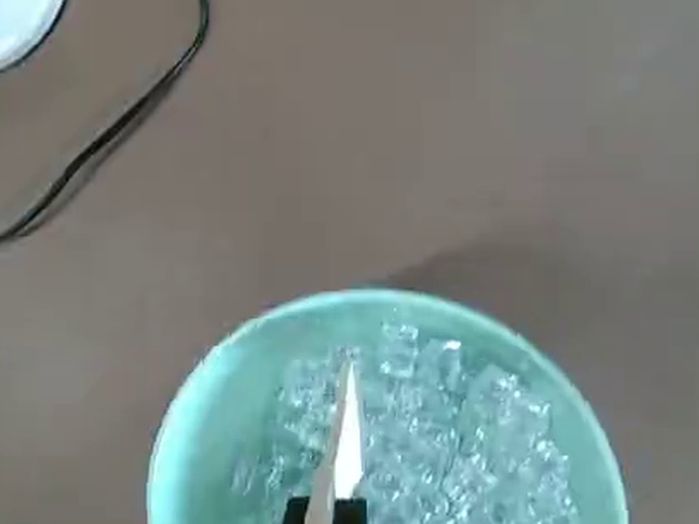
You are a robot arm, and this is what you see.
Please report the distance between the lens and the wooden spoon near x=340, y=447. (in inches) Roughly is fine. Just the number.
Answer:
6
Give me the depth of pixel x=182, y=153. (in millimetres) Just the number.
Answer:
374
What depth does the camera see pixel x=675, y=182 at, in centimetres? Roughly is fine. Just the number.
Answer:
33
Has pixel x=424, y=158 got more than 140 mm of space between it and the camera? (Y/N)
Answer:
Y
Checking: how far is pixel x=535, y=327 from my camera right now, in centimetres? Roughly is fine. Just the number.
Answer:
34
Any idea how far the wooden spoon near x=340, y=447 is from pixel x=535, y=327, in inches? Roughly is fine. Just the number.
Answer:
8
